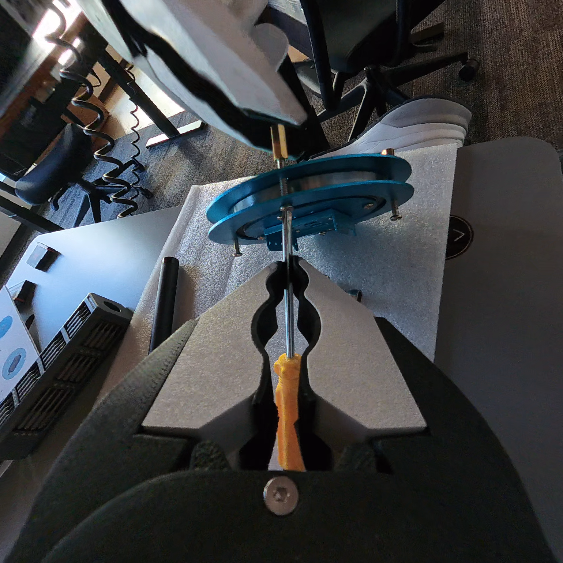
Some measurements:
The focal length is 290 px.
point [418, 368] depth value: 7.6 centimeters.
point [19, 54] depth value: 16.5 centimeters.
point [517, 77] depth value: 104.6 centimeters.
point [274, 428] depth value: 18.4 centimeters.
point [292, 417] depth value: 12.8 centimeters.
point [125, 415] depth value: 6.8 centimeters.
